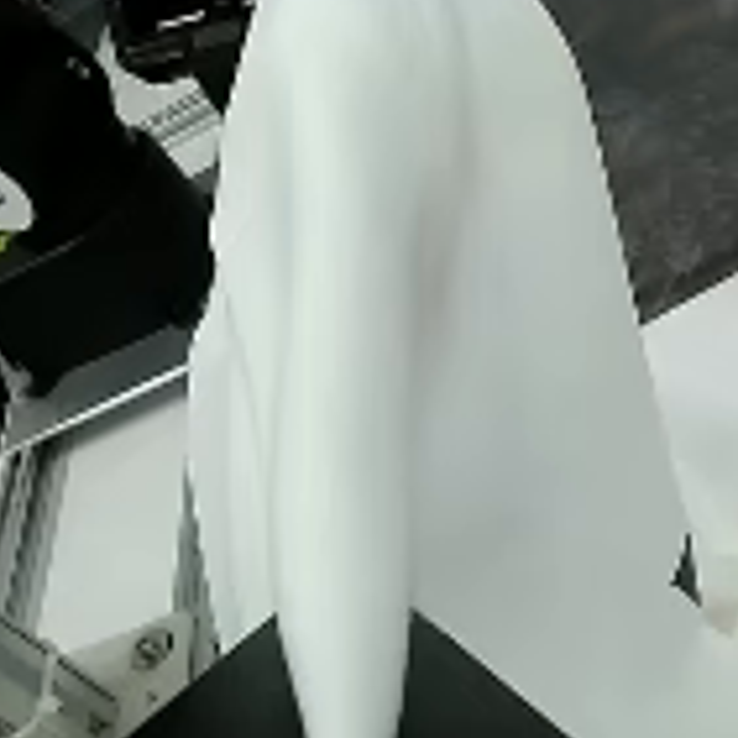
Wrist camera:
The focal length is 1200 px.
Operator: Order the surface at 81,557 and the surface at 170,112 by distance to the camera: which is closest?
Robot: the surface at 81,557
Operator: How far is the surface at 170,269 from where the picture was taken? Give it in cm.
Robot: 71.6 cm
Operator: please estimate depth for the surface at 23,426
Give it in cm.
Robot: 71.8 cm
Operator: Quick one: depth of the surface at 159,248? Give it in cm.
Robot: 71.2 cm
